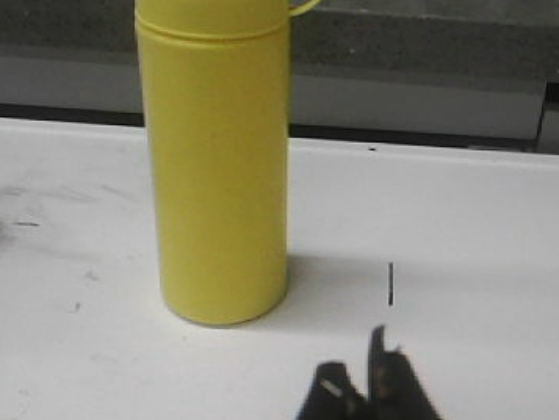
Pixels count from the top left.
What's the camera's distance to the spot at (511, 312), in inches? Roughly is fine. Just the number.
15

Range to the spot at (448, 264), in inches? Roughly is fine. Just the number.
17

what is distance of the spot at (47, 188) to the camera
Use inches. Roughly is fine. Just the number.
19

